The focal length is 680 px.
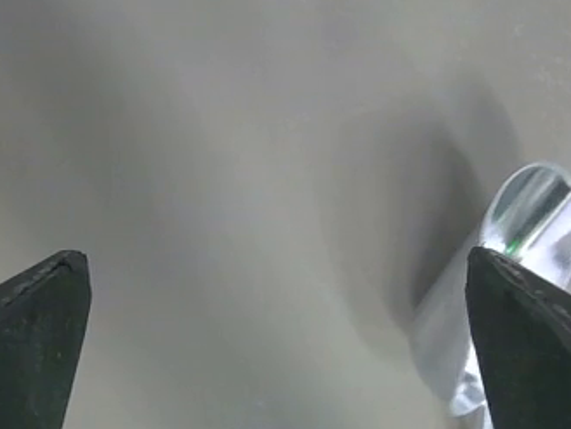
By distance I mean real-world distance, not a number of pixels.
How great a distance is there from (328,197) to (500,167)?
0.229 feet

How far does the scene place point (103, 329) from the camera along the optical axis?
290mm

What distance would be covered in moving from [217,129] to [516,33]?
0.387ft

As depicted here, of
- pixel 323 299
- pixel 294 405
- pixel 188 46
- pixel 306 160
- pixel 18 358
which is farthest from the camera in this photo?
pixel 294 405

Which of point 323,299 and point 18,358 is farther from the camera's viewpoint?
point 323,299

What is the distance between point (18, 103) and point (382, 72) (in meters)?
0.14

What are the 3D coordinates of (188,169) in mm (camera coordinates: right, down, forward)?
(-38, -18, 264)

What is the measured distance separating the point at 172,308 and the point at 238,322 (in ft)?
0.09

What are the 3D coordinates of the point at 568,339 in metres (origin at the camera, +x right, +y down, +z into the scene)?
(0.040, 0.018, 0.097)

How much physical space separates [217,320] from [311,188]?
0.07 m

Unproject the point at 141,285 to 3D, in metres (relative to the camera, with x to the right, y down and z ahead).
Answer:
(-0.060, 0.029, 0.283)

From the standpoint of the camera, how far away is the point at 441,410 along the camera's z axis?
0.32m

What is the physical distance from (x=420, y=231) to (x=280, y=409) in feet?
0.34

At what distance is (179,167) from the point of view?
26.3cm

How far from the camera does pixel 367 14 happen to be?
245 mm

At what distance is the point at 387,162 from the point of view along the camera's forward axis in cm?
26.8

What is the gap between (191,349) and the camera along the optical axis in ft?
0.97

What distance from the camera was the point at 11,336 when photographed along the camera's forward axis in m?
0.11

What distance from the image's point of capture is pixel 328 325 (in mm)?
296

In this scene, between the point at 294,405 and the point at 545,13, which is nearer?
the point at 545,13

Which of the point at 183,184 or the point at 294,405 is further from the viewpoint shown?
the point at 294,405

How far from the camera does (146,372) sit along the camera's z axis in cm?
30.0

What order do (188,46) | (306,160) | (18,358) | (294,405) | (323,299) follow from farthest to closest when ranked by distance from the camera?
(294,405)
(323,299)
(306,160)
(188,46)
(18,358)
